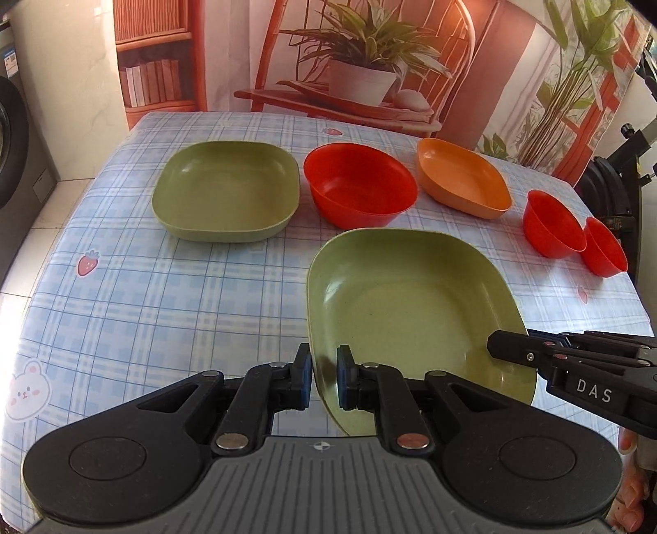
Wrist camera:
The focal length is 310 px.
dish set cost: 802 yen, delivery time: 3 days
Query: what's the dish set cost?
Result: 802 yen
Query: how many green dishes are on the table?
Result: two
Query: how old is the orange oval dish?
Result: Can't tell its age from a photo.
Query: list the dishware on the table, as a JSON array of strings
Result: ["small green dish", "large green dish", "large red bowl", "orange oval dish", "small red bowl", "small red bowl"]
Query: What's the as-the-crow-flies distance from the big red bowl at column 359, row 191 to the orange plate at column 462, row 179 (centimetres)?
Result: roughly 18.7 centimetres
